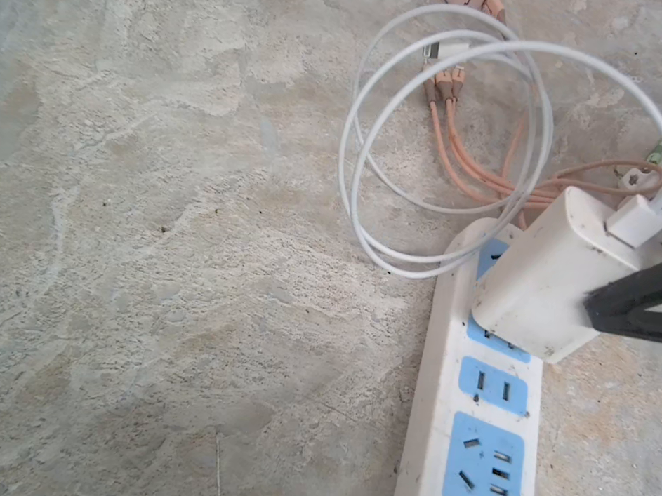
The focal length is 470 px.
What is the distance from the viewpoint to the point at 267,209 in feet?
0.805

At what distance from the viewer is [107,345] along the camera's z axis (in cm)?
19.6

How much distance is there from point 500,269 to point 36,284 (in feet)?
0.619

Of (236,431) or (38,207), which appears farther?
(38,207)

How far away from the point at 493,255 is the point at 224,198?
13.8 centimetres

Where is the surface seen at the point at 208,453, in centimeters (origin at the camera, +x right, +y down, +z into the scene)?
(-4.7, 7.6, 18.6)

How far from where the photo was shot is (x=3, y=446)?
17.2cm

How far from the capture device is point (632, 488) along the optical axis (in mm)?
224

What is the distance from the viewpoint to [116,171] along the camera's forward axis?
0.234m

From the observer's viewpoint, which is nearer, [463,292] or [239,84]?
[463,292]

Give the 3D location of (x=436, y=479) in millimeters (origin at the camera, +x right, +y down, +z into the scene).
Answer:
(41, 84, 173)

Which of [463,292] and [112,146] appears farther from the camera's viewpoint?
[112,146]

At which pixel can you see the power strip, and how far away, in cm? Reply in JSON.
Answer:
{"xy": [479, 494], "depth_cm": 17.4}

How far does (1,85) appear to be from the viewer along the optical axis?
0.786 ft

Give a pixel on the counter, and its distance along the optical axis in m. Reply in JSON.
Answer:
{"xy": [12, 203], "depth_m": 0.214}

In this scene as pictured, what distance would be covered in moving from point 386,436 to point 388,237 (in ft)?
0.323

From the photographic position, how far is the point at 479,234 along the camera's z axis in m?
0.240

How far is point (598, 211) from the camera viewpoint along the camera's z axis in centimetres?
16.4

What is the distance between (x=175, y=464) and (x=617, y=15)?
0.528m
